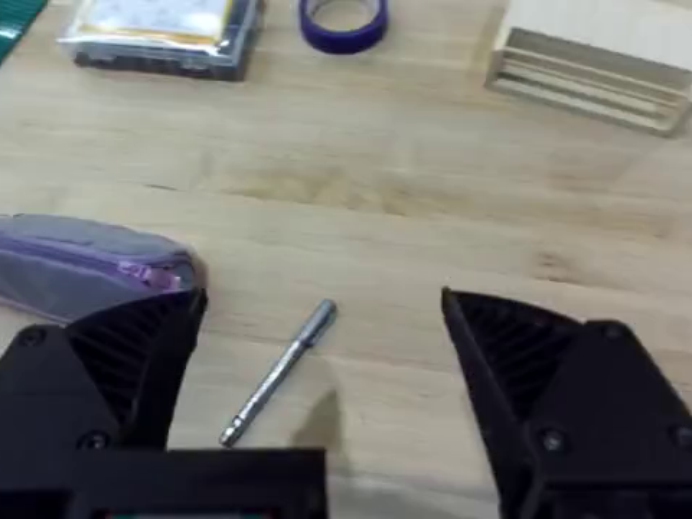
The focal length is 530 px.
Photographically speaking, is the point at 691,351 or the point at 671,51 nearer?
the point at 691,351

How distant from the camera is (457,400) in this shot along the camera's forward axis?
42.1cm

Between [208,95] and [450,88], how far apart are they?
9.91 inches

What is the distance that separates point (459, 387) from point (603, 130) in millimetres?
289

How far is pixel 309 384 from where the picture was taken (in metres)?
0.429

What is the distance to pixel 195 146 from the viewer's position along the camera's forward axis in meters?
0.523

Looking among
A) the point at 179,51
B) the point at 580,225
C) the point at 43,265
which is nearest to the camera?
the point at 43,265

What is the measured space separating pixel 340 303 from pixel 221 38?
0.302 m

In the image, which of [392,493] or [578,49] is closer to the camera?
[392,493]

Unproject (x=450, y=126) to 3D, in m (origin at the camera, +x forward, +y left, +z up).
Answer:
(0.524, -0.102, 0.132)

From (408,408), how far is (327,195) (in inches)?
8.05

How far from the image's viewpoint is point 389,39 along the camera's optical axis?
571 millimetres

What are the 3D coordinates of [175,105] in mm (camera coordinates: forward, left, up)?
(544, 180, 162)

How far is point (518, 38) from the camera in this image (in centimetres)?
50.7

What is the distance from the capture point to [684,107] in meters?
0.479

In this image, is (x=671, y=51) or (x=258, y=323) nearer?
(x=258, y=323)

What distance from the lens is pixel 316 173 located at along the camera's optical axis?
1.659ft

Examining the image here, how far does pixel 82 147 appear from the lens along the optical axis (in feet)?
1.724

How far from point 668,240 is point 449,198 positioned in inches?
7.41

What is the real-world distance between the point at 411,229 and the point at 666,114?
10.39 inches

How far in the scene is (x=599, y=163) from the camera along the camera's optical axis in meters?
0.501

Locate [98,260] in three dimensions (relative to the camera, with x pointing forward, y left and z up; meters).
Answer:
(0.374, 0.179, -0.001)

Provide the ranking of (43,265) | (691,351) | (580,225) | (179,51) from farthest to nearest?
(179,51) → (580,225) → (691,351) → (43,265)
